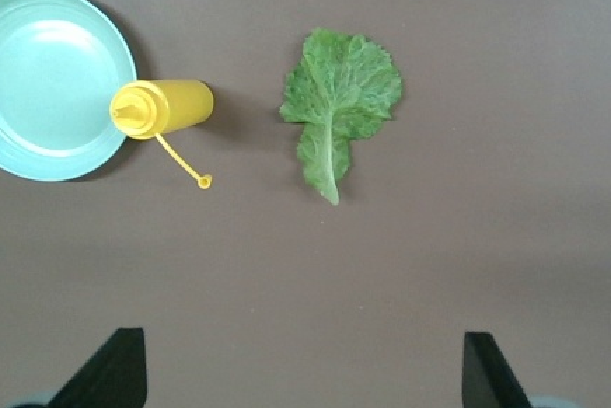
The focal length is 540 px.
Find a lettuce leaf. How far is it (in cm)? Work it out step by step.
Pixel: (344, 89)
Endpoints: (299, 157), (371, 42)
Apparent size = sqrt((371 - 299)^2 + (157 - 42)^2) = 136 px
True size: about 13.9 cm
Depth = focal length * true size / apparent size = 540 * 13.9 / 136 = 55.2 cm
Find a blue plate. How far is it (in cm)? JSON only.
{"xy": [38, 63], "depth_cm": 56.4}
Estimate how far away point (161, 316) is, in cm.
60.8
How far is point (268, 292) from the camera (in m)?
0.600
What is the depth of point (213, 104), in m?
0.566
